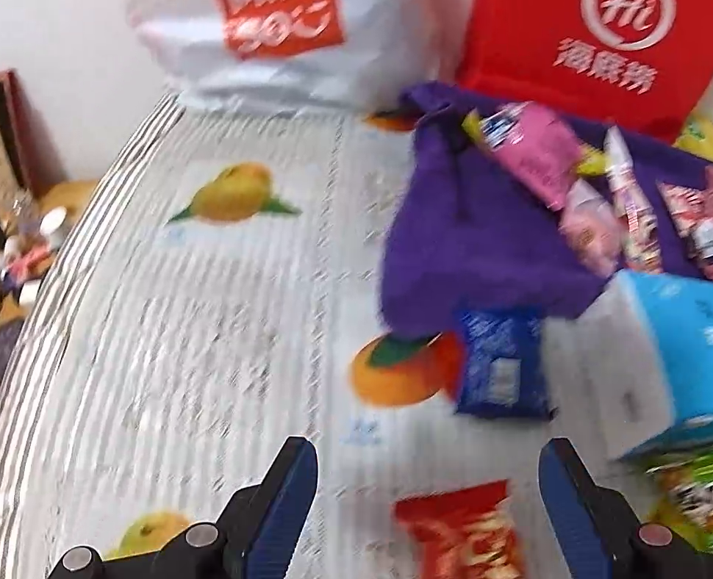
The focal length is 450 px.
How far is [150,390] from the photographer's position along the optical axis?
0.673ft

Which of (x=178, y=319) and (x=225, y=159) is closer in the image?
(x=178, y=319)

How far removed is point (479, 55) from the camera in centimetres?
34.9

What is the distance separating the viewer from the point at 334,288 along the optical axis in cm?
25.1

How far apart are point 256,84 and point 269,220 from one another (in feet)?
0.446

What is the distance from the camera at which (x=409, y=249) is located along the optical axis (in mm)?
224

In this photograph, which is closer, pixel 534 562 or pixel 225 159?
pixel 534 562

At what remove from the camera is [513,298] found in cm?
22.2

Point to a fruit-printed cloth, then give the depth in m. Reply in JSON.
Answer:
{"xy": [201, 336], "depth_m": 0.226}

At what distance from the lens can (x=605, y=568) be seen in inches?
2.27

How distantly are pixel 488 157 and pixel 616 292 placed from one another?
17.8cm

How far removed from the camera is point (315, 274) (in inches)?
10.11

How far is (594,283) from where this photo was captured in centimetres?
22.1

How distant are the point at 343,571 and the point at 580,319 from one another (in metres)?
0.186

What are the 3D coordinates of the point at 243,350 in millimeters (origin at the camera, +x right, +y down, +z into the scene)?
(-57, 30, 223)

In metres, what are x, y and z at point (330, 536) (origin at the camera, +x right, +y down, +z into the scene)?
(-0.014, 0.101, 0.167)

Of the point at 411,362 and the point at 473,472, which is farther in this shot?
the point at 411,362

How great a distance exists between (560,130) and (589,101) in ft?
0.410
